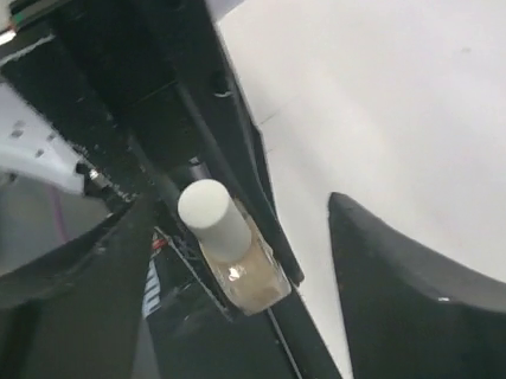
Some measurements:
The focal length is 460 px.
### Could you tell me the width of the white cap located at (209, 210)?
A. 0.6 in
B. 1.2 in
A

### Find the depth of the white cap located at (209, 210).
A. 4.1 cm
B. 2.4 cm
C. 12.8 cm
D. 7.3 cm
C

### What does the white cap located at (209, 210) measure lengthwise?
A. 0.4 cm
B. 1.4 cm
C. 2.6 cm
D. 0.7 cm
C

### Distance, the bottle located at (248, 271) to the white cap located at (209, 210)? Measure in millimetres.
28 mm

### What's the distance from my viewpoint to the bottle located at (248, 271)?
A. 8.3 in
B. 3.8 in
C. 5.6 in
C

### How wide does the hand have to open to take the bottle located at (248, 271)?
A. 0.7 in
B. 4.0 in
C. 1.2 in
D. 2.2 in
A

